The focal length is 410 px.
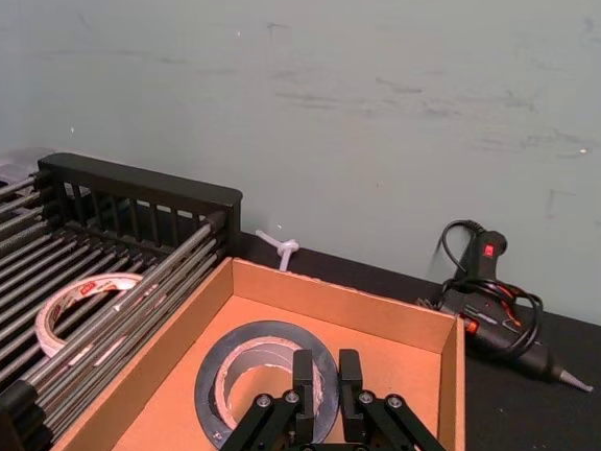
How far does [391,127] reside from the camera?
14.66 inches

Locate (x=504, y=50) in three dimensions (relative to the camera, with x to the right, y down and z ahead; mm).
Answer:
(158, -135, 315)

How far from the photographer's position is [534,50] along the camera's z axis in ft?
1.011

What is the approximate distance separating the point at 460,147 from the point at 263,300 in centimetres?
22.0

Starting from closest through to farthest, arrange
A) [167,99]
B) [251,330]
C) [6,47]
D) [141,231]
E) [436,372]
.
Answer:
[251,330], [436,372], [141,231], [167,99], [6,47]

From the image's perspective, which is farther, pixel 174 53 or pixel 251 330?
pixel 174 53

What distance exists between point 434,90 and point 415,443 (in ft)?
0.954

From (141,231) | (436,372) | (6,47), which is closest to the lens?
(436,372)

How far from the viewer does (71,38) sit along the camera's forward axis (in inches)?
18.25

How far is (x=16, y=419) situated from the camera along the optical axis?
18.5 cm

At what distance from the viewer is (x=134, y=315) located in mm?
260

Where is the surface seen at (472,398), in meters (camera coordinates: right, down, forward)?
(0.124, 0.125, 0.289)

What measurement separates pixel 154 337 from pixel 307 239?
0.733ft

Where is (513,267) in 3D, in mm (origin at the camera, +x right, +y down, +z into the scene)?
(204, 41, 385)

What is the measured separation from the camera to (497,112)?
33.5 cm

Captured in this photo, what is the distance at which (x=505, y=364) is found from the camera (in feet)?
1.037

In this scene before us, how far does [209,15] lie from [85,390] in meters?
0.335

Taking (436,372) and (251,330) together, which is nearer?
(251,330)

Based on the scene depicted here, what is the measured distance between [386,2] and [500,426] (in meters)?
0.328

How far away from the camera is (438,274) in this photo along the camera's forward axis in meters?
0.418

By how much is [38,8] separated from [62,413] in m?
0.450

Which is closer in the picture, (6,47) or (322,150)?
(322,150)

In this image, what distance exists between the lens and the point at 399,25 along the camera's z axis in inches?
13.19
